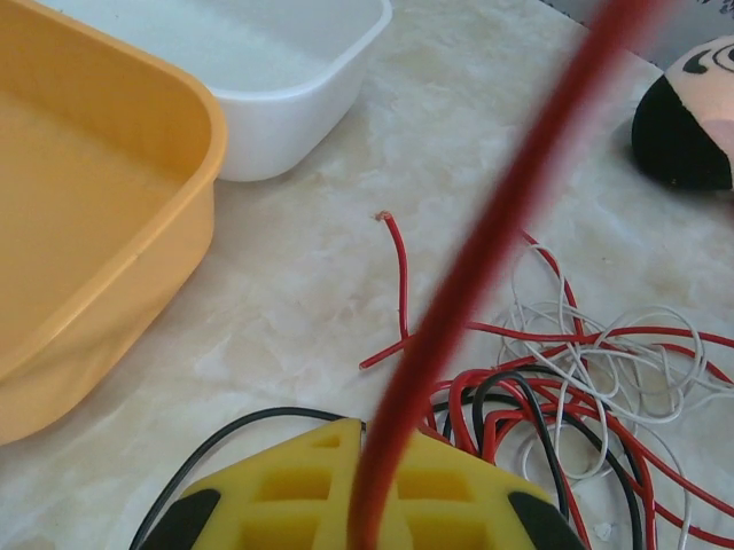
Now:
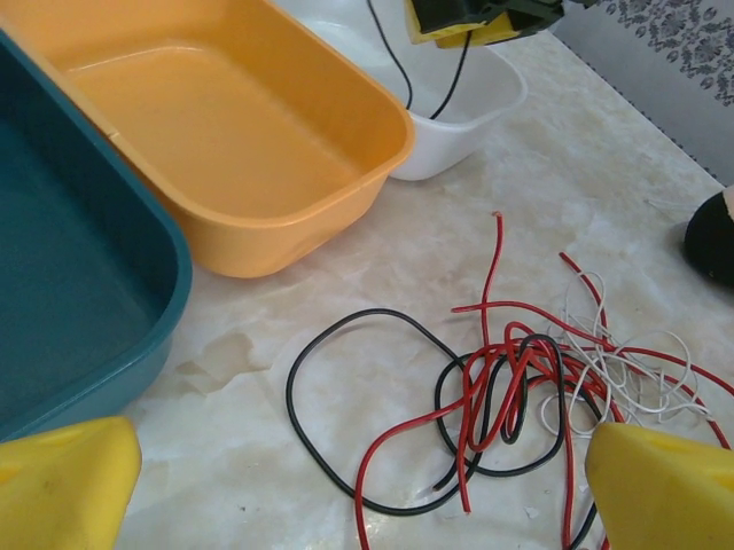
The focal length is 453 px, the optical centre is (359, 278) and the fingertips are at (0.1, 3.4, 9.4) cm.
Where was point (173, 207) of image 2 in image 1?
out of view
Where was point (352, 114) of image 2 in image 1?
[141, 112]
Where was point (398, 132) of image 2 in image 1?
[203, 125]
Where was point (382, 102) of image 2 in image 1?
[171, 87]
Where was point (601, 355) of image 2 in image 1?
[578, 356]
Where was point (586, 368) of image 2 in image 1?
[564, 385]
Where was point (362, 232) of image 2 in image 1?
[215, 277]
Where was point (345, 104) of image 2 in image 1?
[126, 101]
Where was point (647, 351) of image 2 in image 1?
[637, 328]
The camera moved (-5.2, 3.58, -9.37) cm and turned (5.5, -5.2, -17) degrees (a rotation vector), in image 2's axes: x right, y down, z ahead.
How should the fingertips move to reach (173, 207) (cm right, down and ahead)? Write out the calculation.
In image 1: out of view, so can't triangulate
Depth ≈ 20.5 cm
Right of the camera = (x - centre x) × depth / focal length = (173 - 359) × 20.5 / 453 = -8.4 cm
Down from the camera = (y - centre y) × depth / focal length = (207 - 278) × 20.5 / 453 = -3.2 cm
From the fingertips = (right, down, depth) - fingertips = (-8.4, -3.2, 20.5) - (0.1, 3.4, 9.4) = (-8.5, -6.6, 11.1) cm
Between the fingers? no
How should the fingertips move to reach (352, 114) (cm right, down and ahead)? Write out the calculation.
In image 1: (141, 112)
Lens distortion: small
Corrected for the turn = (141, 112) rotated by (-5.5, 5.2, 17) degrees = (243, 118)
Shift in x = 243 - 352 = -109 px
Pixels from centre = 243 - 359 = -116 px
Depth = (focal length × move right - pixels from centre × move ahead) / shift = (453 × (-5.2) - (-116) × (-9.37)) / (-109) = (-2355.6 - 1086.92) / (-109) = -3442.52 / (-109) = 31.6 cm
Right of the camera = (x - centre x) × depth / focal length = (352 - 359) × 31.6 / 453 = -0.5 cm
Down from the camera = (y - centre y) × depth / focal length = (114 - 278) × 31.6 / 453 = -11.4 cm
From the fingertips = (right, down, depth) - fingertips = (-0.5, -11.4, 31.6) - (0.1, 3.4, 9.4) = (-0.6, -14.8, 22.2) cm
Between the fingers? no
